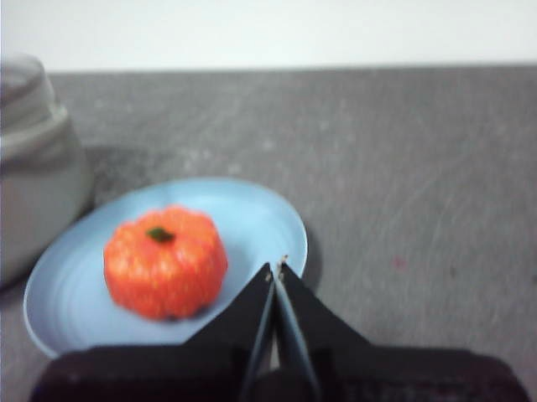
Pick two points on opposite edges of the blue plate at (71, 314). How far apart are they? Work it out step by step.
Physical span ≈ 19.9 cm
Edge pixels: (29, 330), (287, 202)
Apparent span = √((287 − 29)² + (330 − 202)²) = 288 px
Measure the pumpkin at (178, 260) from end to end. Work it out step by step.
Physical span ≈ 7.5 cm
Edge pixels: (105, 280), (223, 249)
Apparent span = √((223 − 105)² + (280 − 249)²) = 122 px
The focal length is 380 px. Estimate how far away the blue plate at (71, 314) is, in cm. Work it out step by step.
Depth = focal length × physical span ÷ apparent span = 380 × 19.9 ÷ 288 = 26.3 cm
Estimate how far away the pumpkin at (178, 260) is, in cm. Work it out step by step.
Depth = focal length × physical span ÷ apparent span = 380 × 7.5 ÷ 122 = 23.4 cm
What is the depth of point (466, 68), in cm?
63.9
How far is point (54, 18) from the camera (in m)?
0.817
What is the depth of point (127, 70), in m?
0.841
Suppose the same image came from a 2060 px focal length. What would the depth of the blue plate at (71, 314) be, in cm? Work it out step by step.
Depth = focal length × physical span ÷ apparent span = 2060 × 19.9 ÷ 288 = 142.3 cm
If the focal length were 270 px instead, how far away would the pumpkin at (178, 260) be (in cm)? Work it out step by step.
Depth = focal length × physical span ÷ apparent span = 270 × 7.5 ÷ 122 = 16.6 cm
